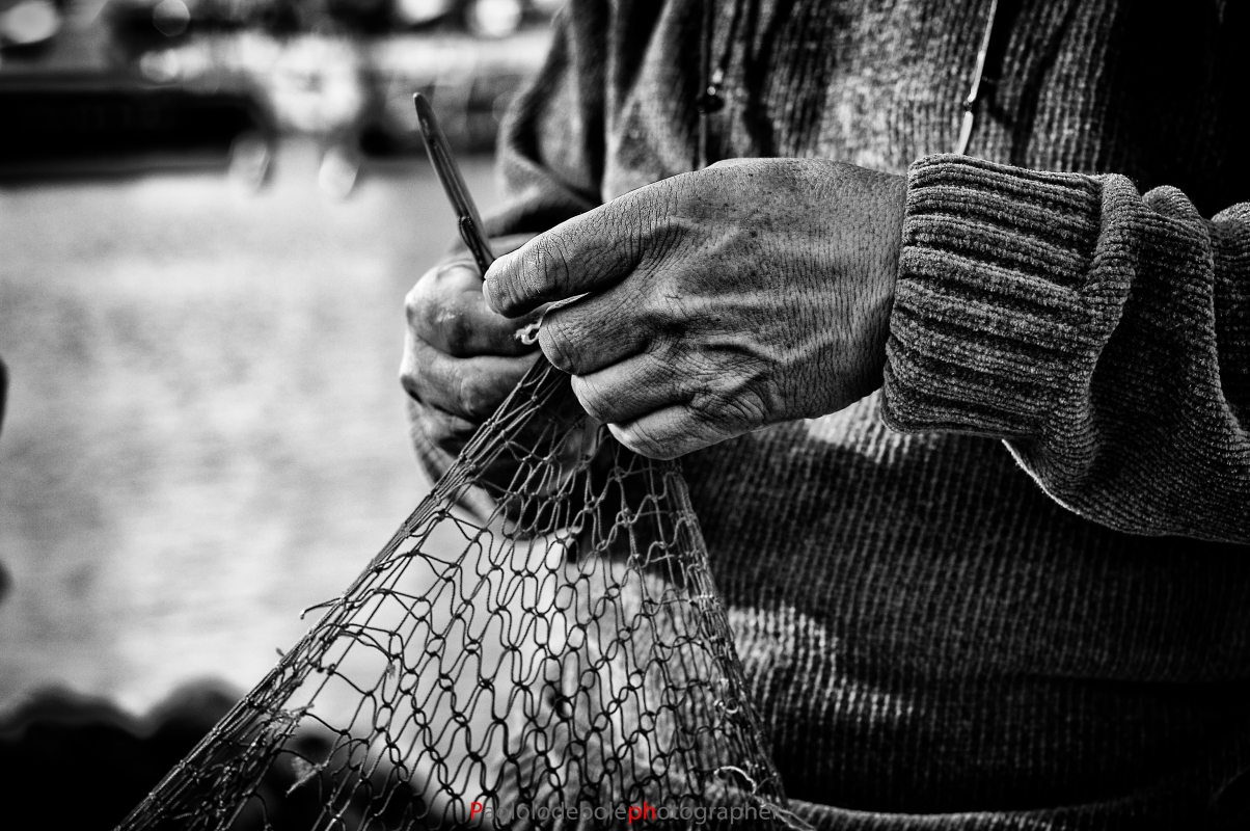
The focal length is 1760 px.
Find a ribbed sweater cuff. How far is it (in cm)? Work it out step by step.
Position in the image: (992, 298)
Edges: (963, 431), (1014, 168)
Span in the image = √((1014 − 963)² + (431 − 168)²) = 268 px
True span ≈ 8.5 cm
Distance = focal length × true span / span in the image = 1760 × 8.5 / 268 = 55.8 cm
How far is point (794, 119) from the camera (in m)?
0.73
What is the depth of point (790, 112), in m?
0.73
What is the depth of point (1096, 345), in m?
0.55
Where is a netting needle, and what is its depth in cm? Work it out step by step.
Position in the image: (454, 184)
Edges: (416, 94), (488, 267)
Span in the image = √((488 − 416)² + (267 − 94)²) = 187 px
True span ≈ 6.8 cm
Distance = focal length × true span / span in the image = 1760 × 6.8 / 187 = 64.0 cm
